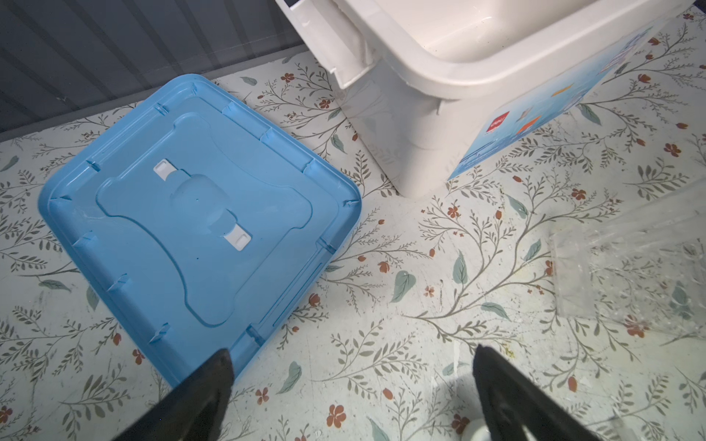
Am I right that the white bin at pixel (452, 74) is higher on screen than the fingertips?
Yes.

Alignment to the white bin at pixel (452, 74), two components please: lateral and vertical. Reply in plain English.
Needs 0.047 m to the right and 0.093 m up to point at the white bin.

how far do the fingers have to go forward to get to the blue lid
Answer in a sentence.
I'd say 0.195 m.

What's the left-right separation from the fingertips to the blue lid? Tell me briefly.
Approximately 0.172 m to the left.

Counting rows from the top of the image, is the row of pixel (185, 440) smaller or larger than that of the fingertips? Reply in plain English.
The row number is larger for pixel (185, 440).

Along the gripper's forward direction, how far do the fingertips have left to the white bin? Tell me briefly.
0.067 m or so.

